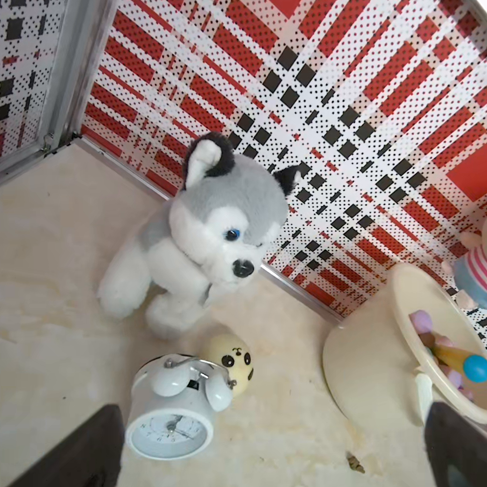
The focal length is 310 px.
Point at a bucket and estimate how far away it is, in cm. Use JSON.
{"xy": [384, 376], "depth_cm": 40.7}
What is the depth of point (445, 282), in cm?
58.9
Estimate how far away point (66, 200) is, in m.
0.397
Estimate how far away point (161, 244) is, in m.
0.313
